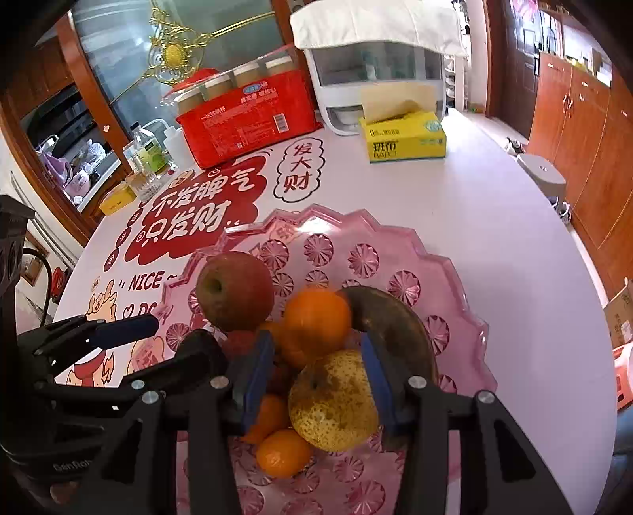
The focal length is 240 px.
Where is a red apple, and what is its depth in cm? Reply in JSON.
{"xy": [234, 287], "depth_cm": 16.9}
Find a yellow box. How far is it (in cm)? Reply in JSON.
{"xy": [416, 134], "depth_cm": 29.8}
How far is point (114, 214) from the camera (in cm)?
54.8
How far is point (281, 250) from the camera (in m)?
0.22
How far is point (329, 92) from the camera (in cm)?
33.8
